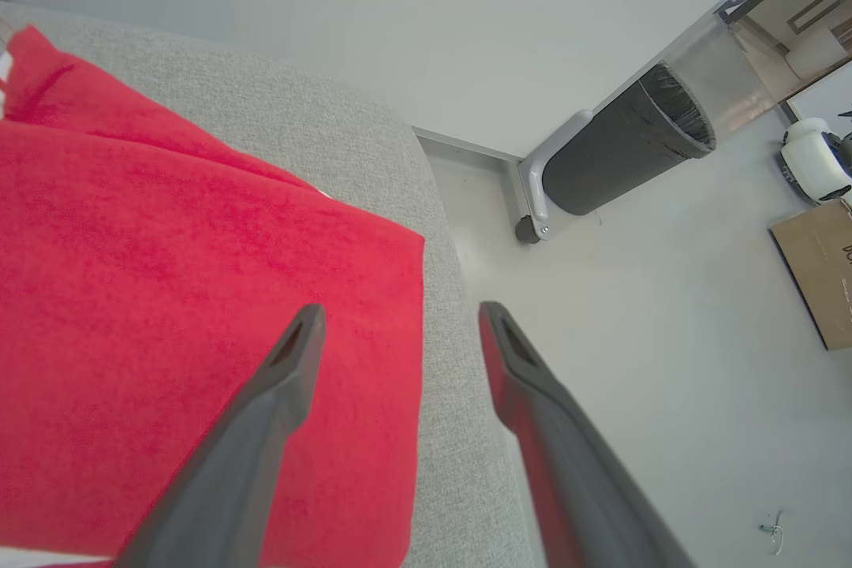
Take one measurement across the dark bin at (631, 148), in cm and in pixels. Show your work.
Actual size: about 40.2 cm
Edge pixels: (559, 207), (694, 99)
Size in the image = sqrt((694 - 559)^2 + (207 - 99)^2) = 173 px
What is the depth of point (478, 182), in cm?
90.3
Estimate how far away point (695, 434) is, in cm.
90.5
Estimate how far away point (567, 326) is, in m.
0.852
